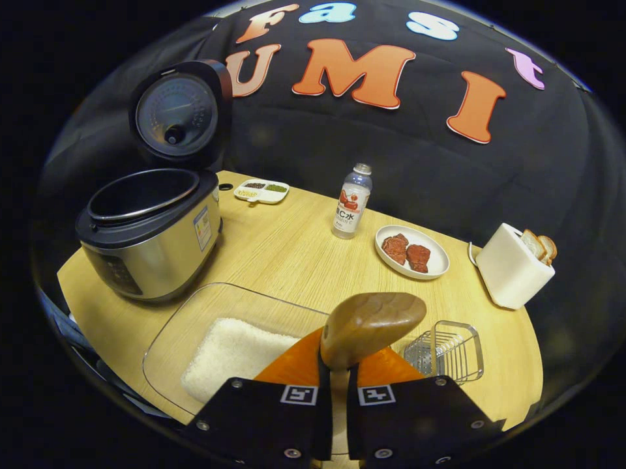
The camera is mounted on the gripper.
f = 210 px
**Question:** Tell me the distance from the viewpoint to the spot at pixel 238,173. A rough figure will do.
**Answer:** Its depth is about 845 mm.

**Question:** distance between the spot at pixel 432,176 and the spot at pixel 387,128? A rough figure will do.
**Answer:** Best guess: 230 mm.

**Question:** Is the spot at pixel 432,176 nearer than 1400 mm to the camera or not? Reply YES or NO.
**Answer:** YES

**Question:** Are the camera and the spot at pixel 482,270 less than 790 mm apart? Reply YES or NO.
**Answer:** YES

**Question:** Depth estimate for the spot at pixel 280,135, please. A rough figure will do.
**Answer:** I'd say 686 mm.

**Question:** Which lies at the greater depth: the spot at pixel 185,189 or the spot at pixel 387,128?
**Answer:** The spot at pixel 387,128 is the farther one.

